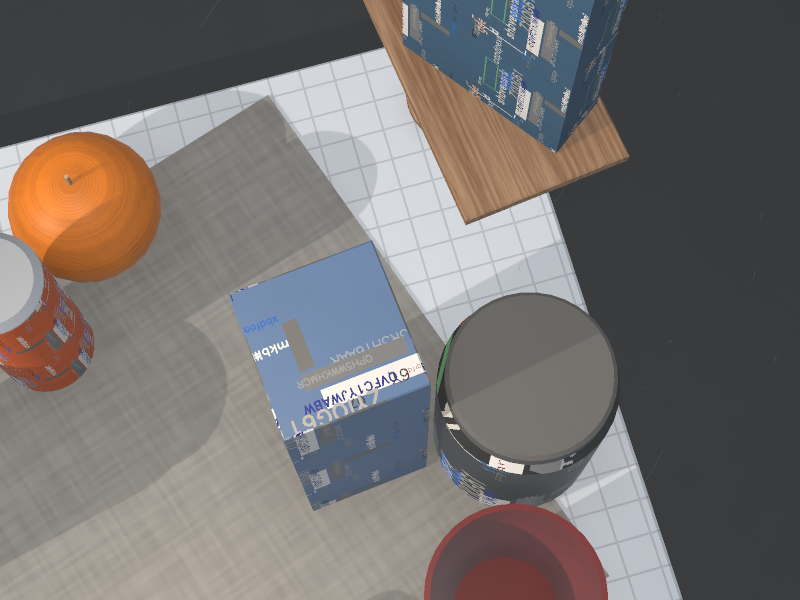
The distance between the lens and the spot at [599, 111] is 799 mm.
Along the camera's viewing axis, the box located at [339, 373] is 653 mm out.
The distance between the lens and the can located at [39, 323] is 761 mm.
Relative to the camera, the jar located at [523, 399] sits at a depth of 718 mm.
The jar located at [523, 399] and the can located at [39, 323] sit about 244 mm from each other.
